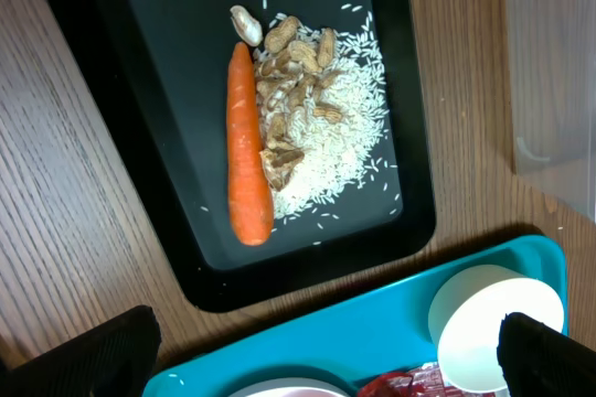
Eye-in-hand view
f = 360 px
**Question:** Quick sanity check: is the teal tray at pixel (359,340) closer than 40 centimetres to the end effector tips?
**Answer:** Yes.

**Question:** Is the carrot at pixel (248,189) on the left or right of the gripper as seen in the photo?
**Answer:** Left.

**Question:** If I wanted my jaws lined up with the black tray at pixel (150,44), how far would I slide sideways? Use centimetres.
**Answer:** 11.3 centimetres left.

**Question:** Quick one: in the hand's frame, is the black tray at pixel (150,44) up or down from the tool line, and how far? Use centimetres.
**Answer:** 6.1 centimetres up.

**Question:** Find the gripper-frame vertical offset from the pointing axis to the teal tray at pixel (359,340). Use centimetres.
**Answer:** 19.8 centimetres down.

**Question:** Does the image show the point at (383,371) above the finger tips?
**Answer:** No.

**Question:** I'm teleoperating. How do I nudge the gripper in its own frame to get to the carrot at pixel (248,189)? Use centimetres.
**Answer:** 5.4 centimetres left, 2.8 centimetres down and 14.9 centimetres forward.

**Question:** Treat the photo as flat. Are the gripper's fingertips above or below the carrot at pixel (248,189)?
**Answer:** Below.

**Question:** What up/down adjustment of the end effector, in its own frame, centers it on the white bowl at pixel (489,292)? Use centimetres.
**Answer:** 12.6 centimetres down.

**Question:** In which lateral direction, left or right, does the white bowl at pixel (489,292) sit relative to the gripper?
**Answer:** Right.

